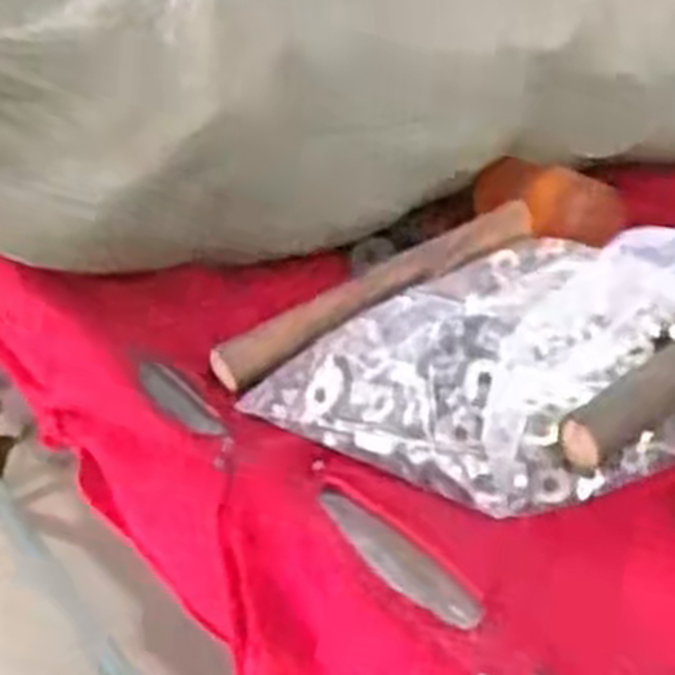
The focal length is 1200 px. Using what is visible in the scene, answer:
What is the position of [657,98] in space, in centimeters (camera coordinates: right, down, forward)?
(23.4, -17.6, 85.8)

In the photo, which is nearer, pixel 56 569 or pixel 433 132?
pixel 433 132

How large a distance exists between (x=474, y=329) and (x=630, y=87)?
29.1cm

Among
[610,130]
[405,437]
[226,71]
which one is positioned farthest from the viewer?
[610,130]

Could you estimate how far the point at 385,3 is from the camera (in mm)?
806

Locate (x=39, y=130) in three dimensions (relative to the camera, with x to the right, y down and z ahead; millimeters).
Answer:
(-177, -124, 744)

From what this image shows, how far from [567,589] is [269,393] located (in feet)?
0.772

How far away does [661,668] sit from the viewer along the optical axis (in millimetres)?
476

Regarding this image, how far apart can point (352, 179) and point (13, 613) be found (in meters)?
1.236

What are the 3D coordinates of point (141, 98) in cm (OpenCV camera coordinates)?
(-11.9, -14.7, 75.3)

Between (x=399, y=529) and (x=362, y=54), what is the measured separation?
358mm

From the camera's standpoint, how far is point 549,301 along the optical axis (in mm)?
629

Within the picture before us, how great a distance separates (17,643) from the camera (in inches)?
71.05

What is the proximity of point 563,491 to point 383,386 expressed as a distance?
0.375 ft

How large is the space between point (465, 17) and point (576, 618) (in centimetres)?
45.9

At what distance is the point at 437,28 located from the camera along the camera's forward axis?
0.815 meters

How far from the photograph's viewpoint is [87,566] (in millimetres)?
1901

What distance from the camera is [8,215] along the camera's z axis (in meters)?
0.798

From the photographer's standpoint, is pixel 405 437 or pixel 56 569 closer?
pixel 405 437

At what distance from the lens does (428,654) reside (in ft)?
1.734

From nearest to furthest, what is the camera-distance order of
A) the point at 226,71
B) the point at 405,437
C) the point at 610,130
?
the point at 405,437 → the point at 226,71 → the point at 610,130

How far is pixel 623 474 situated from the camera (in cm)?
59.1

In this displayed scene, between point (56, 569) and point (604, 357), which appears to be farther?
point (56, 569)
